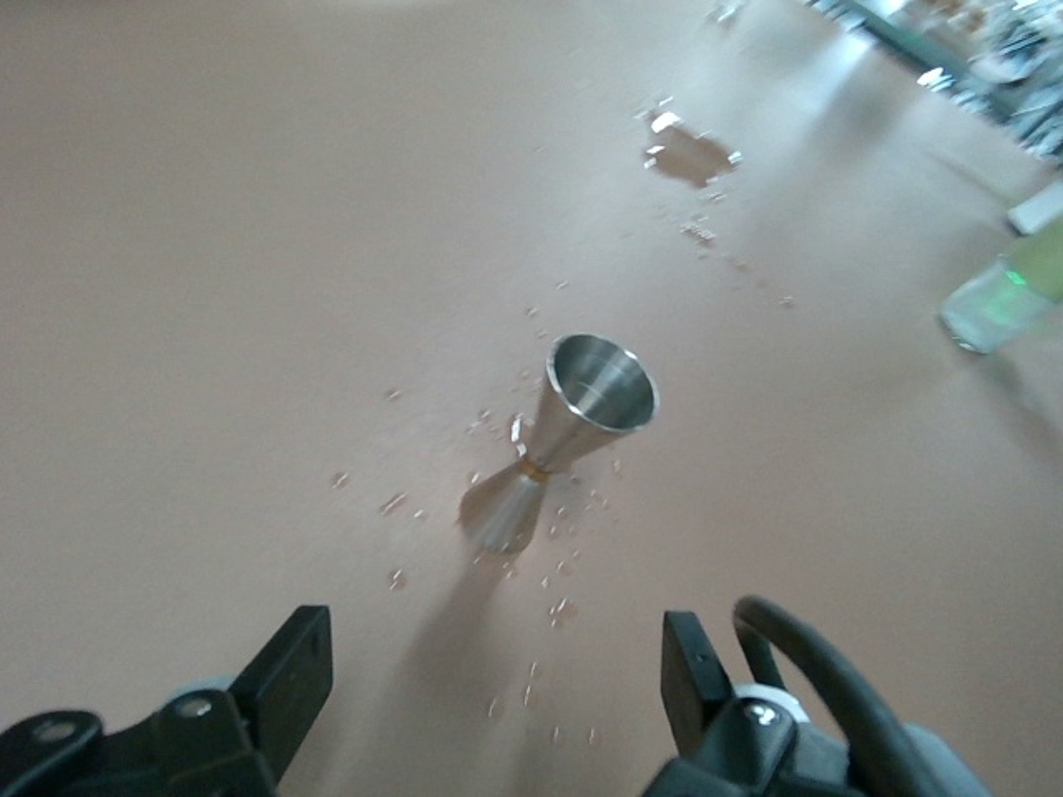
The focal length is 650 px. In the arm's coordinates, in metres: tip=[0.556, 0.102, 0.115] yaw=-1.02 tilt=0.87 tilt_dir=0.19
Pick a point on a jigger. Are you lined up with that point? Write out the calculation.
Jigger: pixel (600, 397)
Spot straight below the gripper: (395, 755)
Gap right in the image ≈ 0.053 m
Gap up in the image ≈ 0.122 m
Image right, in the arm's axes = (cos(yaw), sin(yaw)) = (cos(-1.02), sin(-1.02)) = (0.523, -0.852)
Image up, in the arm's axes = (-sin(yaw), cos(yaw)) = (0.852, 0.523)
Move = gap right × image right + gap up × image up = 0.053 × (0.523, -0.852) + 0.122 × (0.852, 0.523) = (0.132, 0.019) m
Target = tip + move = (0.556, 0.102) + (0.132, 0.019) = (0.688, 0.121) m
Distance to move = √(0.132² + 0.019²) = 0.133 m
Lined up (within 0.02 m)? 0.133 ≥ 0.02, so no
